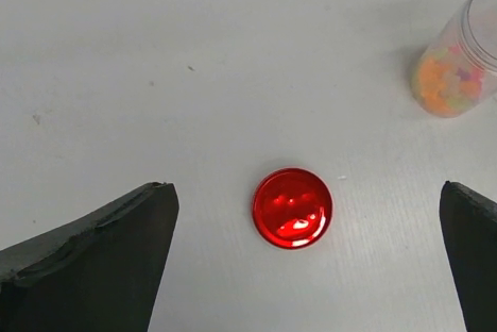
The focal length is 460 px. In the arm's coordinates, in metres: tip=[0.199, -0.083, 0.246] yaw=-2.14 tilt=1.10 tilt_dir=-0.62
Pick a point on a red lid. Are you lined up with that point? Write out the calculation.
Red lid: pixel (292, 198)
Spot straight below the gripper: (281, 218)
Gap right in the image ~ 0.009 m
Gap up in the image ~ 0.016 m
Image right, in the arm's axes = (cos(yaw), sin(yaw)) = (cos(-2.14), sin(-2.14)) = (-0.539, -0.842)
Image up, in the arm's axes = (-sin(yaw), cos(yaw)) = (0.842, -0.539)
Move = gap right * image right + gap up * image up = 0.009 * (-0.539, -0.842) + 0.016 * (0.842, -0.539) = (0.009, -0.016) m
New position = tip + move = (0.199, -0.083) + (0.009, -0.016) = (0.208, -0.099) m
Length of the move = sqrt(0.009**2 + (-0.016)**2) = 0.018 m
Lined up (within 0.02 m)? 0.018 < 0.02, so yes
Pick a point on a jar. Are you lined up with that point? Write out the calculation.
Jar: pixel (496, 38)
Spot straight below the gripper: (281, 218)
Gap right in the image ~ 0.137 m
Gap up in the image ~ 0.114 m
Image right, in the arm's axes = (cos(yaw), sin(yaw)) = (cos(-2.14), sin(-2.14)) = (-0.539, -0.842)
Image up, in the arm's axes = (-sin(yaw), cos(yaw)) = (0.842, -0.539)
Move = gap right * image right + gap up * image up = 0.137 * (-0.539, -0.842) + 0.114 * (0.842, -0.539) = (0.022, -0.177) m
New position = tip + move = (0.199, -0.083) + (0.022, -0.177) = (0.221, -0.260) m
Length of the move = sqrt(0.022**2 + (-0.177)**2) = 0.178 m
Lined up (within 0.02 m)? 0.178 >= 0.02, so no
